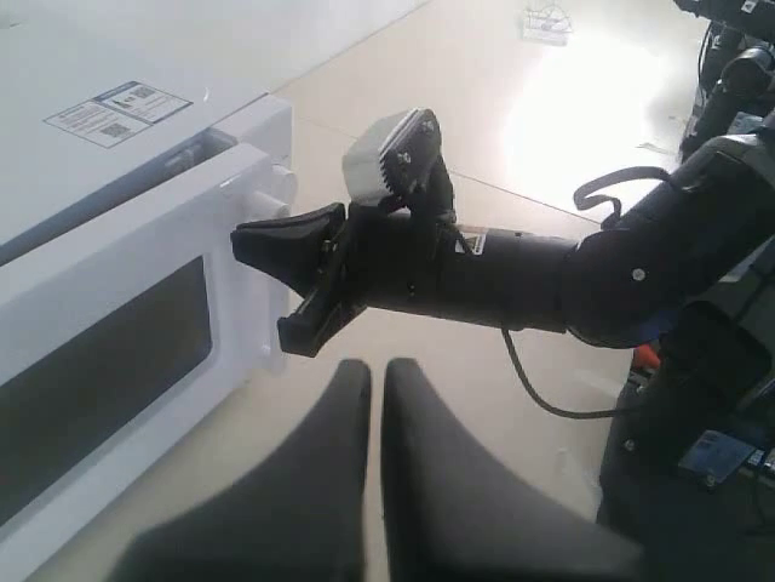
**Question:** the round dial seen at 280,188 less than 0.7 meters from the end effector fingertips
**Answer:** Yes

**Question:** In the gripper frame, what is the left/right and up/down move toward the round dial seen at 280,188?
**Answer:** Left 0.092 meters, down 0.047 meters

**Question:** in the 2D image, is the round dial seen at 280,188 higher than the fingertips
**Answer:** Yes

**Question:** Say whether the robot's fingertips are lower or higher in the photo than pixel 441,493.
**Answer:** Higher

